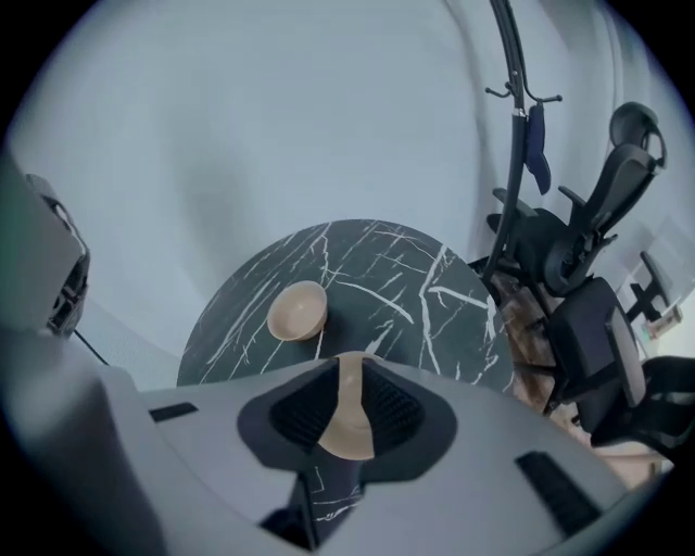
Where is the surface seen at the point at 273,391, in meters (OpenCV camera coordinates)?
(-0.034, 0.050, 0.059)

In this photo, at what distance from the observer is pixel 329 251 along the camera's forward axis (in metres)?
0.445

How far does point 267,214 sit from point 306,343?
1.700 feet

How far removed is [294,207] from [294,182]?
0.093 meters

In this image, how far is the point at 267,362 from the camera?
0.277 m

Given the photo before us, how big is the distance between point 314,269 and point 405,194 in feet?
1.717

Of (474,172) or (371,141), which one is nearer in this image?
(371,141)

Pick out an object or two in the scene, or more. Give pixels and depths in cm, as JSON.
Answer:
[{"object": "table", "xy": [412, 282], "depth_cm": 29.8}]

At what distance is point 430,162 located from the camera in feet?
1.815

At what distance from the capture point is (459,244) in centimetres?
88.3

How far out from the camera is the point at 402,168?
56.6 cm

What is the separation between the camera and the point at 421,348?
21.9 centimetres

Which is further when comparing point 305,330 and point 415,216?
point 415,216

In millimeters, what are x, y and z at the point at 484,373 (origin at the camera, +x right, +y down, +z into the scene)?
(181, 127, 164)

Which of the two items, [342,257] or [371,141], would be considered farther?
[371,141]

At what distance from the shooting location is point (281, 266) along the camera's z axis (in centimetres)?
47.3

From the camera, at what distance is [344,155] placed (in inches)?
20.00

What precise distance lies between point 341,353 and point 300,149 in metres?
0.626
